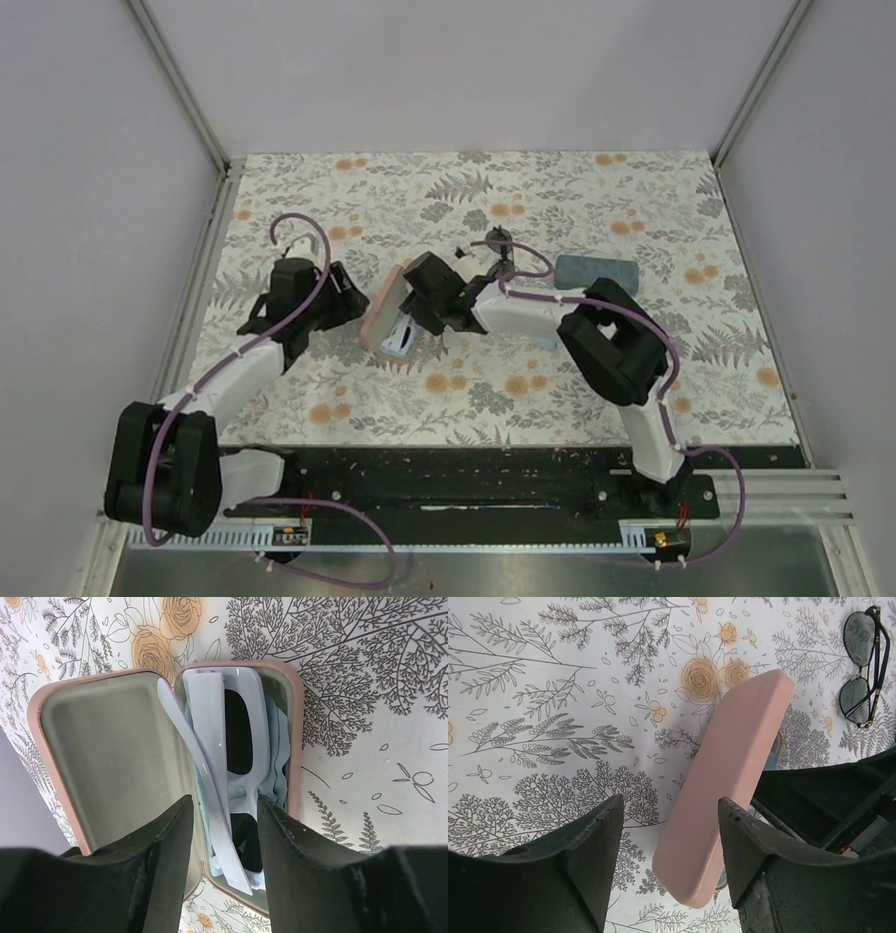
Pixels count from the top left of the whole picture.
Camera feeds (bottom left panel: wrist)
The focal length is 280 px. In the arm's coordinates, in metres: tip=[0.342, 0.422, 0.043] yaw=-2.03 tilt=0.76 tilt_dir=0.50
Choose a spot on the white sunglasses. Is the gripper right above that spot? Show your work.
White sunglasses: pixel (235, 776)
Where the gripper would land: (223, 803)
Error right in the image ~ -0.003 m
Error up in the image ~ 0.010 m
Image right, in the arm's axes = (cos(yaw), sin(yaw)) = (cos(-2.03), sin(-2.03)) = (-0.443, -0.896)
Image up, in the arm's axes = (-sin(yaw), cos(yaw)) = (0.896, -0.443)
Move = error right * image right + error up * image up = -0.003 * (-0.443, -0.896) + 0.010 * (0.896, -0.443) = (0.010, -0.002) m
Target = tip + move = (0.342, 0.422) + (0.010, -0.002) = (0.352, 0.420) m
Length of the move = sqrt(0.010**2 + (-0.002)**2) = 0.010 m
Lined up (within 0.02 m)? 0.010 < 0.02, so yes
